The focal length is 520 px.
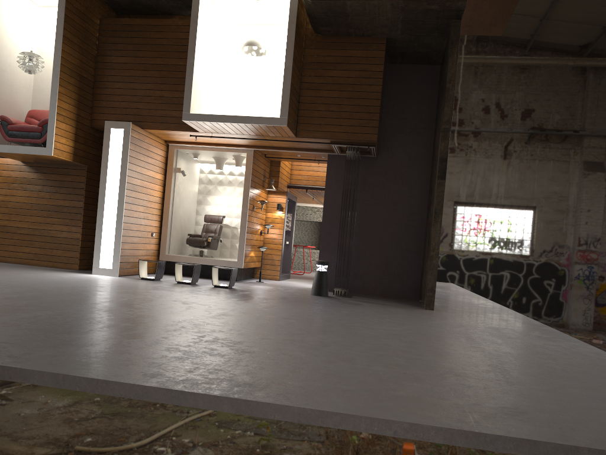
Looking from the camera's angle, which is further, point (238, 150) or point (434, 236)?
point (238, 150)

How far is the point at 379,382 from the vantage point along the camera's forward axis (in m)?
3.73

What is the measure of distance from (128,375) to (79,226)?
8706 millimetres

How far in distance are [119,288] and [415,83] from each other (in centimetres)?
748

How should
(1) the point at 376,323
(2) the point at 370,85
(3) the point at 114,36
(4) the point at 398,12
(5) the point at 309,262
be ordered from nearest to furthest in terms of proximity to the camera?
(1) the point at 376,323
(4) the point at 398,12
(2) the point at 370,85
(3) the point at 114,36
(5) the point at 309,262

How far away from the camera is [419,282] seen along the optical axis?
11.3m

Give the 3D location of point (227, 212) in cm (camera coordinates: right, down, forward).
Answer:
(-196, -107, 1361)

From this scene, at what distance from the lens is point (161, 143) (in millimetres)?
11882

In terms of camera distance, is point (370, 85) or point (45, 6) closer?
point (370, 85)

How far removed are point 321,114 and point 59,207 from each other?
19.3 ft

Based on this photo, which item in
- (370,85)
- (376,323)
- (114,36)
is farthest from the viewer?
(114,36)

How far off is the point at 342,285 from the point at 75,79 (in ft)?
22.2

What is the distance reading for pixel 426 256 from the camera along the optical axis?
10134mm

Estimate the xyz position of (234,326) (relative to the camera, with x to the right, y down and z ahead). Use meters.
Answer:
(-0.74, 0.78, 5.61)

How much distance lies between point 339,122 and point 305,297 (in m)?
3.46

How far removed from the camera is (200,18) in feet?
32.3

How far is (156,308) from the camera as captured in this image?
21.1 ft

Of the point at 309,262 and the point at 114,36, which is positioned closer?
the point at 114,36

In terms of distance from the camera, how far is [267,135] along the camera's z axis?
34.4 feet

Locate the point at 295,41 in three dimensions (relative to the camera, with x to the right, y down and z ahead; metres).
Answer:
(-0.15, -3.84, 9.52)

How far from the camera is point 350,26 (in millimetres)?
9736

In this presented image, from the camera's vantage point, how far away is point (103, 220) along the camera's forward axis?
10505mm

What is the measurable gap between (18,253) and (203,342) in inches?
339
